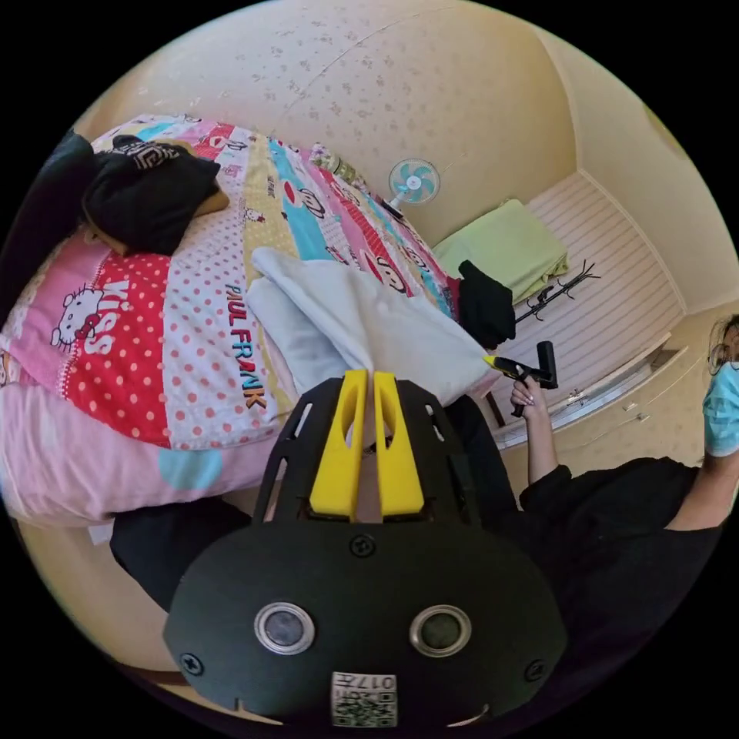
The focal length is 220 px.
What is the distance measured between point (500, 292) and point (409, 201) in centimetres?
105.6

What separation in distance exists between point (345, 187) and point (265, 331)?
4.160 feet

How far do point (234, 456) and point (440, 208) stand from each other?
2.468m

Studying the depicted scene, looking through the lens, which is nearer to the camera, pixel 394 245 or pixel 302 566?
pixel 302 566

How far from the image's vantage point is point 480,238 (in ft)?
6.341

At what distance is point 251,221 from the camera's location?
0.335 metres

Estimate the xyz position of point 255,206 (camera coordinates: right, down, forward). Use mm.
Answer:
(-274, -390, 362)

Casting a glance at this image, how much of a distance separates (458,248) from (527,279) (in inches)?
32.91

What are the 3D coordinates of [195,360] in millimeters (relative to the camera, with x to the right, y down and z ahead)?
(-184, -16, 178)

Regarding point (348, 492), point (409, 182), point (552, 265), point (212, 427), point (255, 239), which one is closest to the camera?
point (348, 492)

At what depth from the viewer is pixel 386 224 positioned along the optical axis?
1062 mm

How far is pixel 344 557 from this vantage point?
43mm

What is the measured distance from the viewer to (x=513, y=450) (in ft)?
5.280

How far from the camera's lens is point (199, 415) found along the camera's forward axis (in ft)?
0.543

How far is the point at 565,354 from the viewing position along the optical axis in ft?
6.118

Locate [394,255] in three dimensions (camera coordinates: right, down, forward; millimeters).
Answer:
(81, -488, 801)

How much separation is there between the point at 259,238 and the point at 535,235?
2599 mm

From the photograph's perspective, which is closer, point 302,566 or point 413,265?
point 302,566

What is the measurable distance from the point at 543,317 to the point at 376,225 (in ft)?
7.181

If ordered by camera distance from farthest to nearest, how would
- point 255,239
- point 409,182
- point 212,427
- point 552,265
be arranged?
point 552,265 > point 409,182 > point 255,239 > point 212,427

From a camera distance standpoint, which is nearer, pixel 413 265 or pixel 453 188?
pixel 413 265

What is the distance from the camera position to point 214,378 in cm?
18.7

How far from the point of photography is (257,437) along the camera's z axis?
8.01 inches
